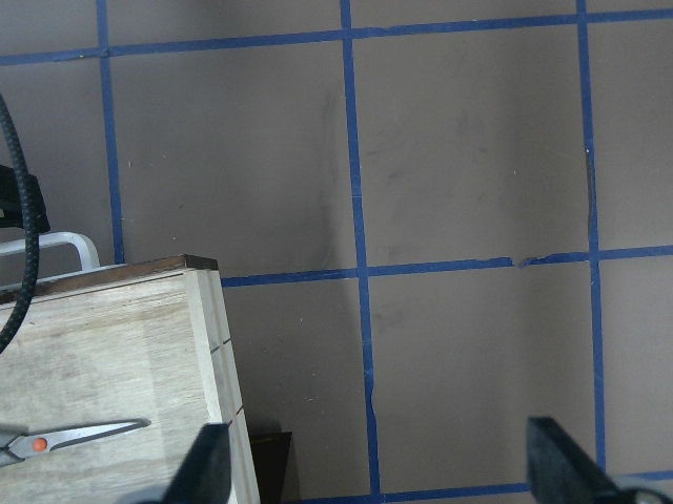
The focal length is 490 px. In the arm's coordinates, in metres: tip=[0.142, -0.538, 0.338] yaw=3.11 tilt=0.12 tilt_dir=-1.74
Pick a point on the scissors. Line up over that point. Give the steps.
Scissors: at (17, 445)
Where the gripper would land: (349, 315)
Error right in the image ≈ -0.256 m
Error up in the image ≈ -0.078 m
Image right, in the arm's axes = (cos(yaw), sin(yaw)) = (cos(3.11), sin(3.11)) = (-1.000, 0.032)
Image up, in the arm's axes = (-sin(yaw), cos(yaw)) = (-0.032, -1.000)
Move = error right × image right + error up × image up = -0.256 × (-1.000, 0.032) + (-0.078) × (-0.032, -1.000) = (0.258, 0.070) m
New position = tip + move = (0.142, -0.538) + (0.258, 0.070) = (0.400, -0.468) m
Length of the move = √(0.258² + 0.070²) = 0.267 m
Lined up already (within 0.02 m)? 0.267 ≥ 0.02, so no
